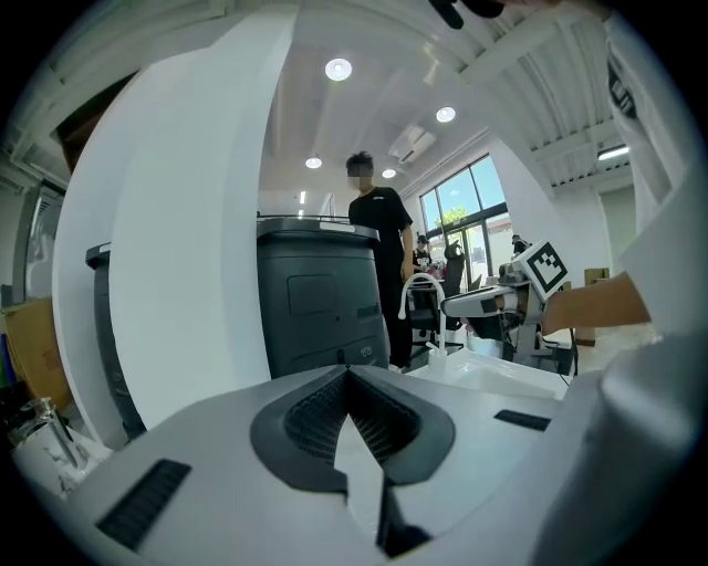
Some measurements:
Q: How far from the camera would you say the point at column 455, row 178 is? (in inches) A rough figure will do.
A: around 152 inches
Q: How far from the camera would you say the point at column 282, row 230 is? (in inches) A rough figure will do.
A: around 16 inches
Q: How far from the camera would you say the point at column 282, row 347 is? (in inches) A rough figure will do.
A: around 17 inches
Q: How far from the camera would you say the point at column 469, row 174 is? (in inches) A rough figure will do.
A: around 136 inches
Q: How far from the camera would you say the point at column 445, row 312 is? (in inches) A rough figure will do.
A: around 9 inches
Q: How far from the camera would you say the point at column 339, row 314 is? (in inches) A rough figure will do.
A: around 20 inches
